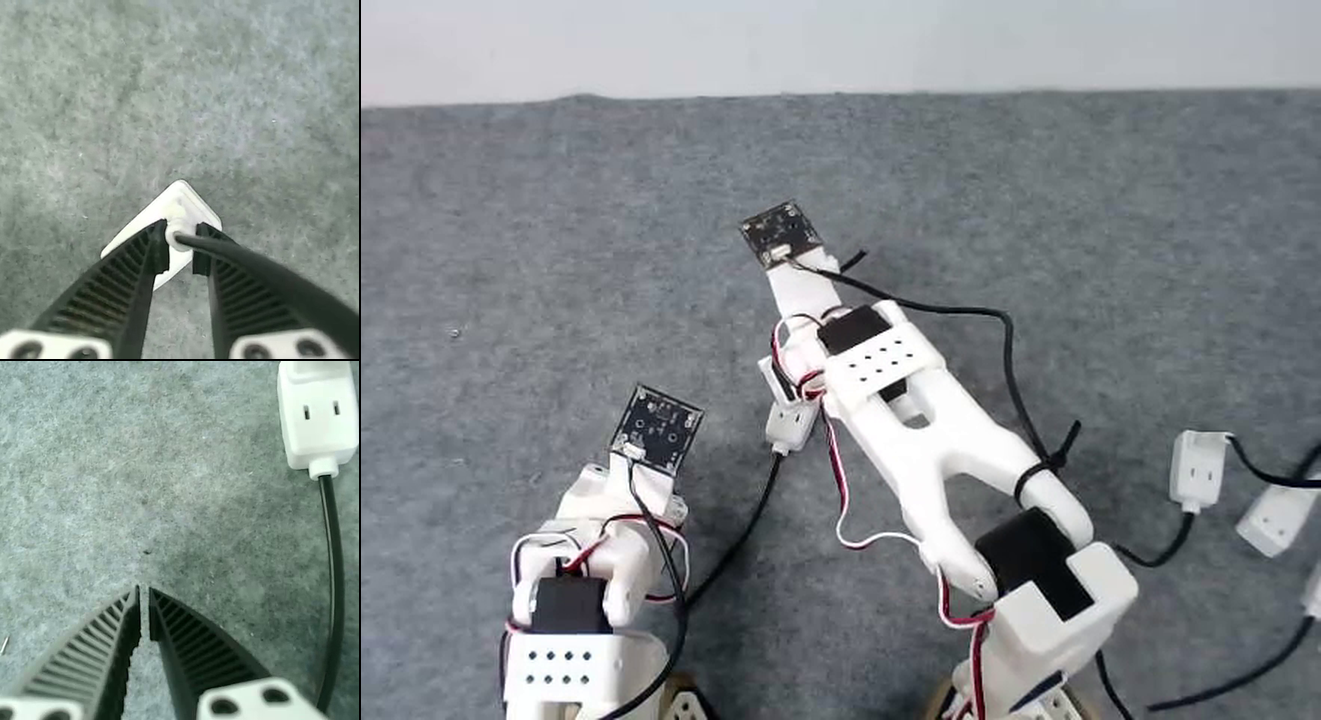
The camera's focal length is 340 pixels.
Question: How far away from the viewer does point (95, 227) sit?
1) 0.157 m 2) 0.320 m
Answer: 1

Question: Tell me the distance between the camera and point (157, 13).
1) 0.145 m 2) 0.255 m 3) 0.448 m
Answer: 1

Question: From point (48, 24), how far is point (15, 26)? Use metres.
Answer: 0.014 m.

Question: how far away is point (19, 261) from the camera in this shot
1) 0.162 m 2) 0.099 m
Answer: 1

Question: Tell me if point (15, 26) is nearer to the camera than 0.09 m.
1) Yes 2) No
Answer: 2

Question: Can you measure point (70, 14) to point (28, 47)? Use metres.
Answer: 0.023 m.

Question: camera to point (28, 47) distance pls
1) 0.578 m 2) 0.296 m 3) 0.151 m
Answer: 3

